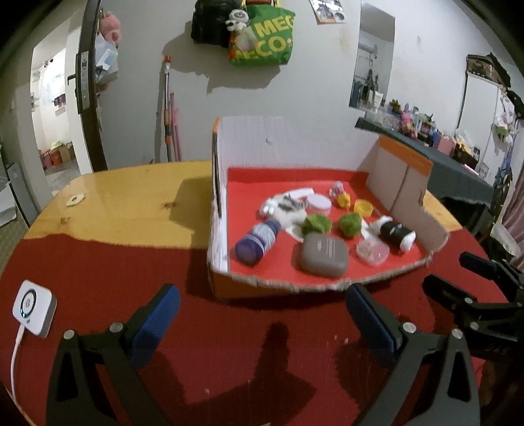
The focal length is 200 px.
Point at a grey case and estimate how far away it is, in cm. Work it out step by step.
Location: (323, 256)
Endpoints: (300, 249), (348, 261)
Apparent size = √((348 − 300)² + (261 − 249)²) = 49 px
Physical size ≈ 4.8 cm
Distance = focal length × physical size / apparent size = 200 × 4.8 / 49 = 19.6 cm
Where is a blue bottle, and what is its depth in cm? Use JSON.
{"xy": [257, 242], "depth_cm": 18.2}
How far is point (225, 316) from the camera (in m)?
0.157
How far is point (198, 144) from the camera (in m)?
1.172
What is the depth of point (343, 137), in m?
0.295
